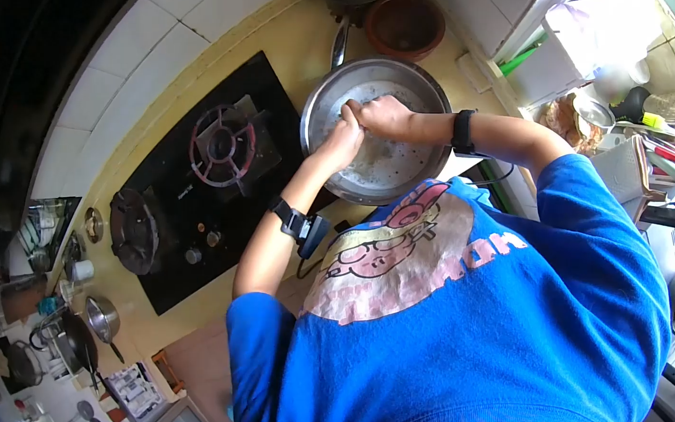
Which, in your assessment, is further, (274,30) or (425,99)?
(274,30)

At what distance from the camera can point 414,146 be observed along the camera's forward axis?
553mm

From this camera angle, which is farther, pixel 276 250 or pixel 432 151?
pixel 432 151

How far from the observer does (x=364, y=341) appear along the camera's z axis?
20.9cm

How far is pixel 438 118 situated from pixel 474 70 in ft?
0.79

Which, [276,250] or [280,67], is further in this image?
[280,67]

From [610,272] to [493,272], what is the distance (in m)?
0.09

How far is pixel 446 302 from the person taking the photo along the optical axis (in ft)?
0.66

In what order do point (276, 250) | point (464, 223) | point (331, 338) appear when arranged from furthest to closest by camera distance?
point (276, 250) > point (464, 223) > point (331, 338)

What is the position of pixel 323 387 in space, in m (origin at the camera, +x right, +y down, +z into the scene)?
(-0.016, 0.133, 0.194)

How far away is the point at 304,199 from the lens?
42.9 cm

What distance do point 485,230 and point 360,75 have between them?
472 millimetres

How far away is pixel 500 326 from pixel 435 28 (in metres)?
0.55

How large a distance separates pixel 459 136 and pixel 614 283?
31.1 centimetres

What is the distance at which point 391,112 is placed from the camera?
0.47 metres

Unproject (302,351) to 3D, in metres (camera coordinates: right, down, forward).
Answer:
(-0.033, 0.119, 0.231)

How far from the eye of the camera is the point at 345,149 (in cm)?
46.2

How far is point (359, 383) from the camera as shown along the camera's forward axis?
185 mm

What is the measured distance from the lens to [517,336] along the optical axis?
0.15 m

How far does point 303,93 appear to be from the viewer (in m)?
0.62

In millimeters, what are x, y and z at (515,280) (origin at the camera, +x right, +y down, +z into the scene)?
(125, 52, 179)

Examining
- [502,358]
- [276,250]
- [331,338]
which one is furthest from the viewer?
[276,250]

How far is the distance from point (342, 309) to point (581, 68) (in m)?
0.43
